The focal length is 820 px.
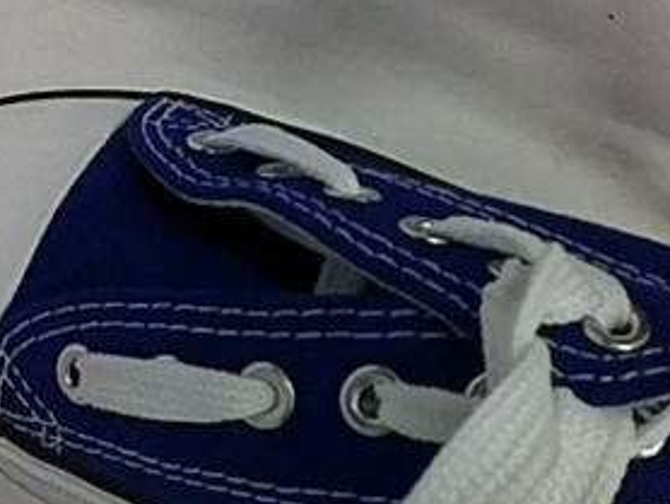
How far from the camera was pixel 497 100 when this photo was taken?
0.653 ft

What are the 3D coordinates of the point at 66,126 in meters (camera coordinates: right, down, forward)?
(-0.053, -0.025, 0.156)

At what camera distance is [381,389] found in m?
0.108

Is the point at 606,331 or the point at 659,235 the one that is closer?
the point at 606,331

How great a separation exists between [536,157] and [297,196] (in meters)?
0.082

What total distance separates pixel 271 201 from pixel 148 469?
4.6 cm

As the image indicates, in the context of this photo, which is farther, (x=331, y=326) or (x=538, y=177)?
(x=538, y=177)

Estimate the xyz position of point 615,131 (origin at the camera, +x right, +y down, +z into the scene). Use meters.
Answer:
(0.069, -0.030, 0.193)

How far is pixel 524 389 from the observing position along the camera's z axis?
0.289 ft

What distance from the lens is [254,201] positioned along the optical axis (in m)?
0.130

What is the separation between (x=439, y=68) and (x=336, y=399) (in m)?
0.118

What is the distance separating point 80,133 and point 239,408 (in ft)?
0.232

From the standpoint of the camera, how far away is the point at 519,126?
195 mm

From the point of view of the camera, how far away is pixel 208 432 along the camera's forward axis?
0.117 meters

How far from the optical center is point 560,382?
0.099 metres

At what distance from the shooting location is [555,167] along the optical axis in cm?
18.9

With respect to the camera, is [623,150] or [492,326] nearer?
[492,326]

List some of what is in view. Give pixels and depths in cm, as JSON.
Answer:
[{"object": "blue shoe", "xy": [420, 401], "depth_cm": 10.5}]
